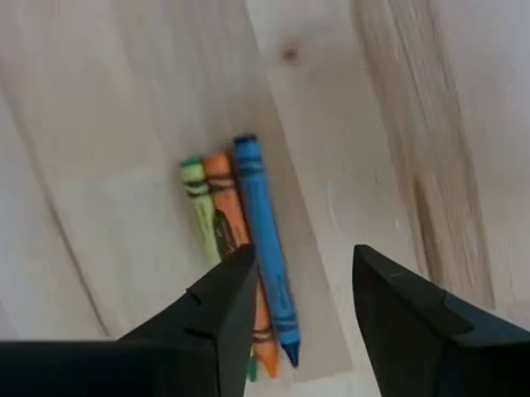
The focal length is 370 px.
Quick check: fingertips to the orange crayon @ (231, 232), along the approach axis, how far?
Around 0.9 inches
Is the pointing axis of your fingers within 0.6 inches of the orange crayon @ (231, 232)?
No
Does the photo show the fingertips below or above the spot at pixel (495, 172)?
Below
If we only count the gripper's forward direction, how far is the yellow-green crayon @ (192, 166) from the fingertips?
Around 1.0 inches
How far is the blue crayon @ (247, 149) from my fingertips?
Around 1.7 inches
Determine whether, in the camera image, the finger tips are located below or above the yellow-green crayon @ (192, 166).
Below
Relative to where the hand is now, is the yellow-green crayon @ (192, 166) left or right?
Left
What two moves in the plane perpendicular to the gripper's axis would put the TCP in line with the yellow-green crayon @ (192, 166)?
Left by 1.5 inches and up by 0.9 inches
